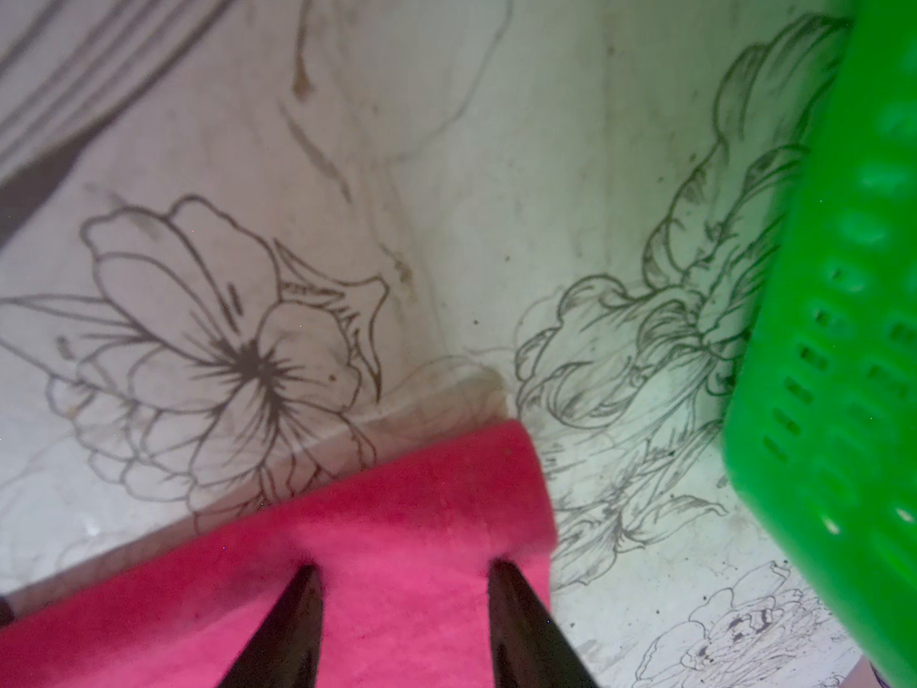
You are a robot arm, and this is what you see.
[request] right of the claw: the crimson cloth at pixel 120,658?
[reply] No
